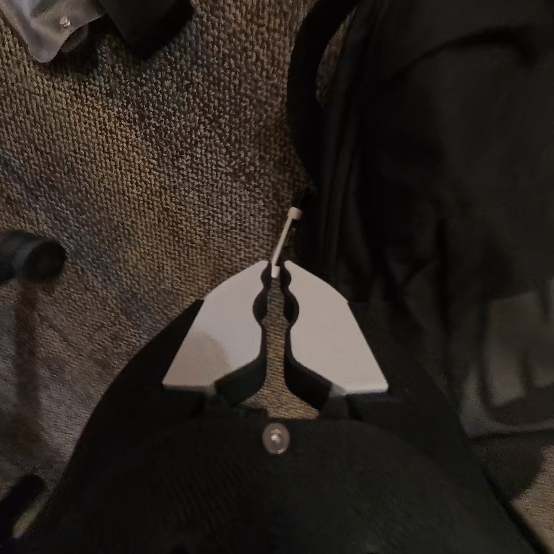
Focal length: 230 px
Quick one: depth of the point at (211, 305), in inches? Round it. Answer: 4 inches
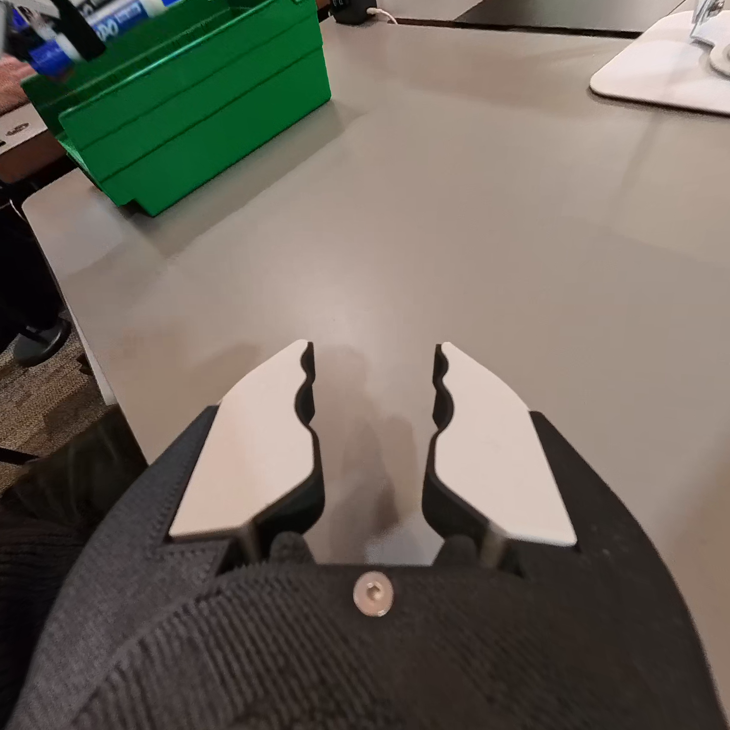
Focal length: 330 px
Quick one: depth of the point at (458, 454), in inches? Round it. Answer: 3 inches
